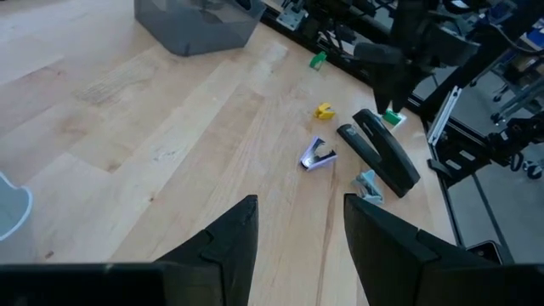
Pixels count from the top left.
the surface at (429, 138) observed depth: 63.7cm
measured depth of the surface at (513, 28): 54.7cm
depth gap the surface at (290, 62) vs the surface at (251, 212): 49.7cm
